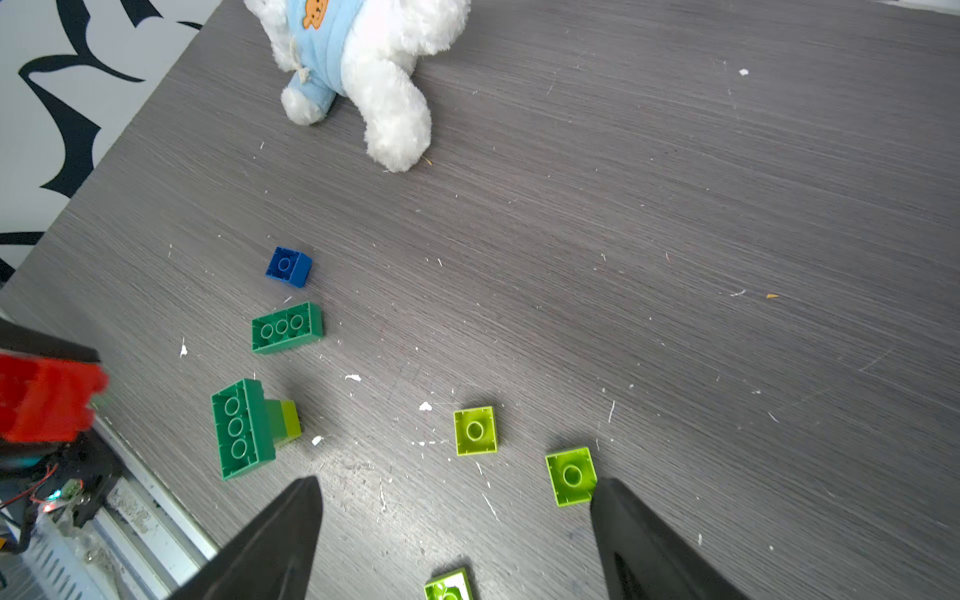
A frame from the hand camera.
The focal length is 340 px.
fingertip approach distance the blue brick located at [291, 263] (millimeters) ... 262
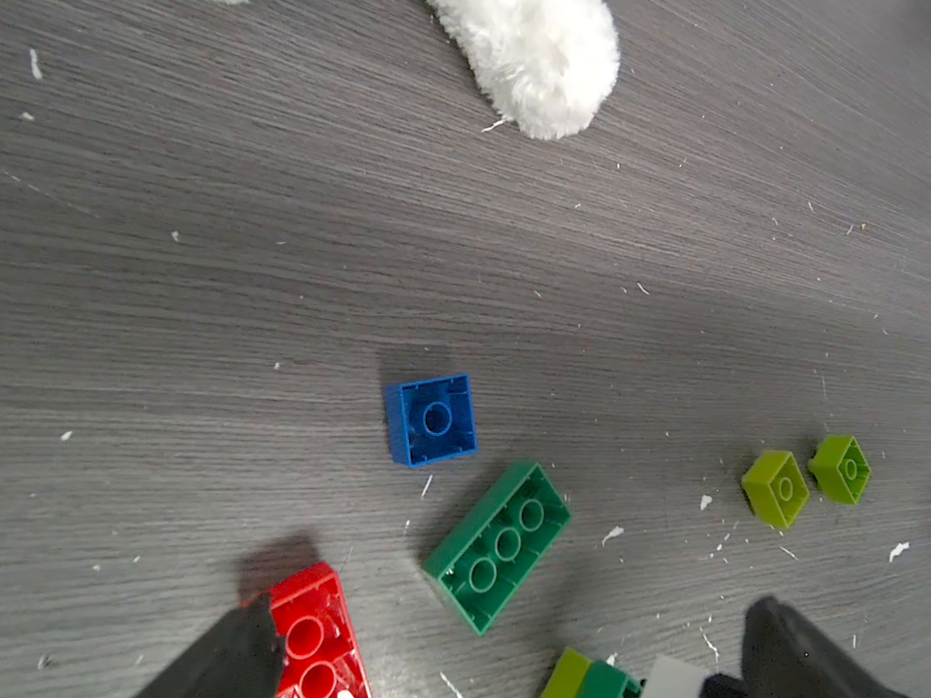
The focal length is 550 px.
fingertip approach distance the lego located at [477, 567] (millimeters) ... 106
